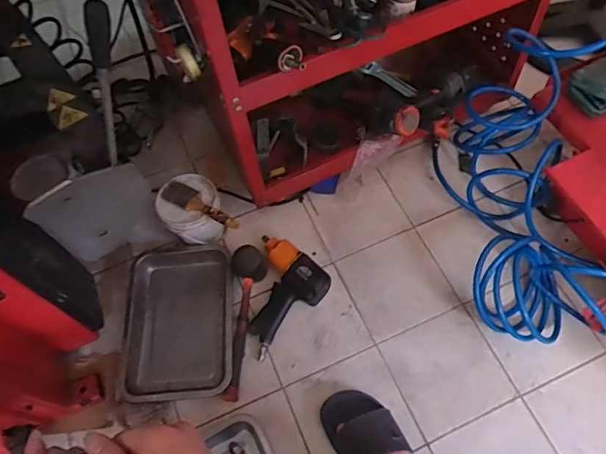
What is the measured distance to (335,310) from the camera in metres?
1.044

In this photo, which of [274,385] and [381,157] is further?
[381,157]

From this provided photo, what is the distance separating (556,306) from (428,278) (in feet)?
0.855

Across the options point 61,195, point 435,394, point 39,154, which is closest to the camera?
point 61,195

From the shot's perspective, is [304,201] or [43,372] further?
[304,201]

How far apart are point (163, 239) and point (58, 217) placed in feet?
1.318

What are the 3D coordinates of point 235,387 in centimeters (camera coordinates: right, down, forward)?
(-13.0, 31.2, 97.0)

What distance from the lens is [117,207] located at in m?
0.867

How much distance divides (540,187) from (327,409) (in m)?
0.670

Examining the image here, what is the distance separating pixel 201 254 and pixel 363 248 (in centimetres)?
36.6

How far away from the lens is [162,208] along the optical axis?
1.063 metres

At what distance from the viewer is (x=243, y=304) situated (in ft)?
3.339

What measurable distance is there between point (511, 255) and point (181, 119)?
2.903ft

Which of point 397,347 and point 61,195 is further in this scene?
point 397,347

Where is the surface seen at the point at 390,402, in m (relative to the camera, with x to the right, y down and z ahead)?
(0.168, 0.335, 0.944)

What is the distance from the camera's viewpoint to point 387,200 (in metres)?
1.167

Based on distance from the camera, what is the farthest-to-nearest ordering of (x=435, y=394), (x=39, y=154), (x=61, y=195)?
(x=39, y=154) → (x=435, y=394) → (x=61, y=195)

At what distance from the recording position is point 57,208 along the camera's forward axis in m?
0.747

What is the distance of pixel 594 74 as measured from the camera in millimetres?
995

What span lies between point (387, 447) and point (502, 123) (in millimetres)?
703

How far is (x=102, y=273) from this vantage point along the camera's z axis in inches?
43.95

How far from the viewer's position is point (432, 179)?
3.862 feet

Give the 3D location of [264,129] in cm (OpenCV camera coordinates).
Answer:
(-9.3, -23.8, 121.0)
